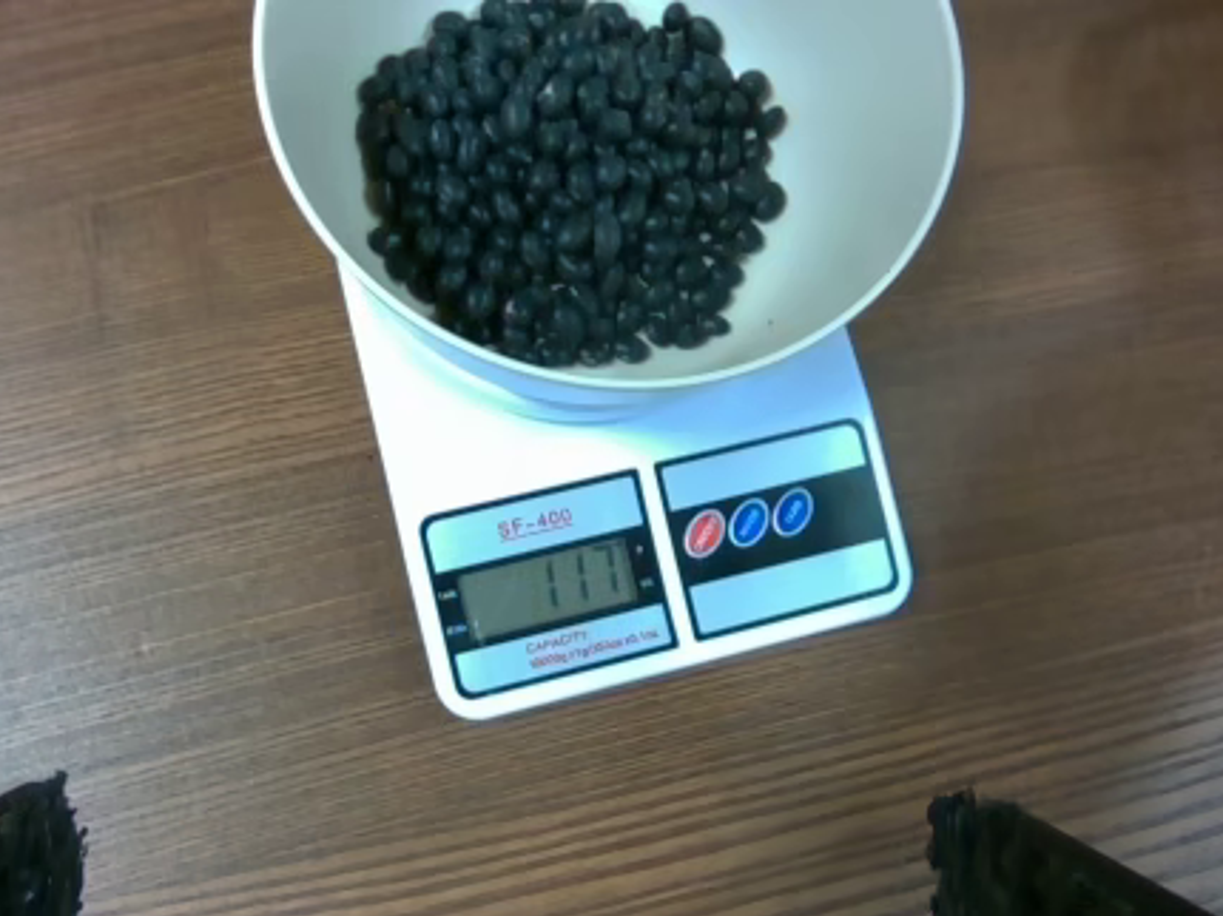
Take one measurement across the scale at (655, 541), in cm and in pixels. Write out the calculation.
Real size: about 15.0 cm
Edge pixels: (394, 502), (865, 394)
Size in pixels = sqrt((865 - 394)^2 + (502 - 394)^2) = 483 px
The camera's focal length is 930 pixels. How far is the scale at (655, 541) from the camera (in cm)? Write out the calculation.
Distance from the camera = focal length * real size / size in pixels = 930 * 15.0 / 483 = 28.9 cm
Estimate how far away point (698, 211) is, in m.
0.267
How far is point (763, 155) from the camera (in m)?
0.277
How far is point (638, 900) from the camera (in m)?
0.281
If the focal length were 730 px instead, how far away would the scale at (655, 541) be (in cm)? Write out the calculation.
Distance from the camera = focal length * real size / size in pixels = 730 * 15.0 / 483 = 22.7 cm
